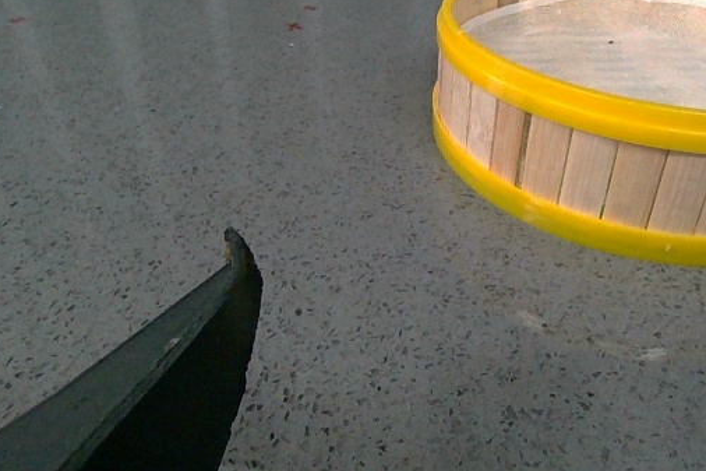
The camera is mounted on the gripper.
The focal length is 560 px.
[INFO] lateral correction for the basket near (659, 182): right
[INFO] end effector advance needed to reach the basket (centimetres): 10
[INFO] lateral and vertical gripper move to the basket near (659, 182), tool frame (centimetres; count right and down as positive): 7, 4
